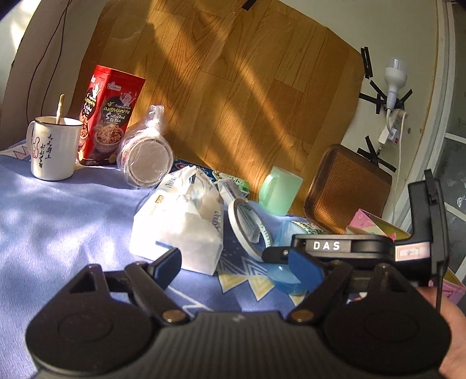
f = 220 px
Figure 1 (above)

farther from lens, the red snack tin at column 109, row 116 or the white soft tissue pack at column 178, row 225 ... the red snack tin
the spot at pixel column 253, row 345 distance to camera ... 47mm
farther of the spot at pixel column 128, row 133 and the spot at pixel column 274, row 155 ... the spot at pixel column 274, row 155
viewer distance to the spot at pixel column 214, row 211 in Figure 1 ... 247mm
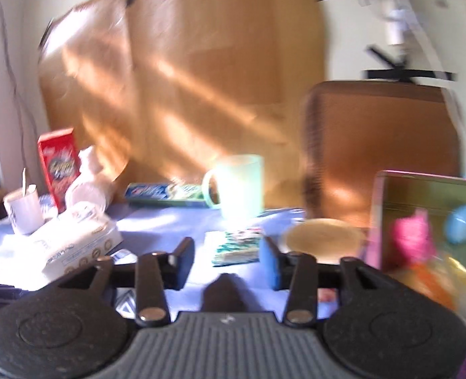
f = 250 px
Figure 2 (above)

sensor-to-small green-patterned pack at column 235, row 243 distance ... 300mm
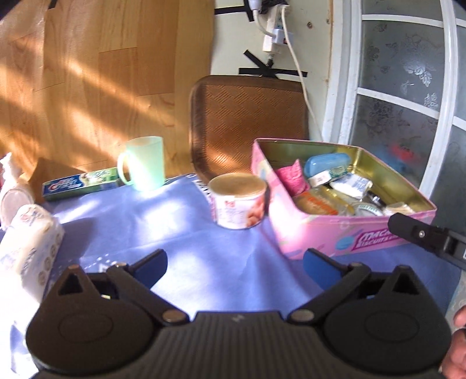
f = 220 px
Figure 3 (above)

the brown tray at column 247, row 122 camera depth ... 531mm
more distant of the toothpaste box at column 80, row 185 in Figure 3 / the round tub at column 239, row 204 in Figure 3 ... the toothpaste box
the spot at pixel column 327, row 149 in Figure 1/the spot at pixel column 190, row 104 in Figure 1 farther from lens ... the spot at pixel column 327, row 149 in Figure 1
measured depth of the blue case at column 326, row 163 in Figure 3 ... 434mm
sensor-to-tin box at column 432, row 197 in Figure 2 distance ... 304mm
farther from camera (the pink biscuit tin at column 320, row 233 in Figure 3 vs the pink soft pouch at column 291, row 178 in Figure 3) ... the pink soft pouch
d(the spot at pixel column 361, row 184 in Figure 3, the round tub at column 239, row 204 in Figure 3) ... 304mm
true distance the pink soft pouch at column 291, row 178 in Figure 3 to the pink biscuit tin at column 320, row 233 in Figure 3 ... 141mm
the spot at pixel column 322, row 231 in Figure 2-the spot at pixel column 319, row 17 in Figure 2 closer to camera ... the spot at pixel column 322, row 231 in Figure 2
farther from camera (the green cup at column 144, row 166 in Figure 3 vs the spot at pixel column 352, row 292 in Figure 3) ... the green cup at column 144, row 166 in Figure 3
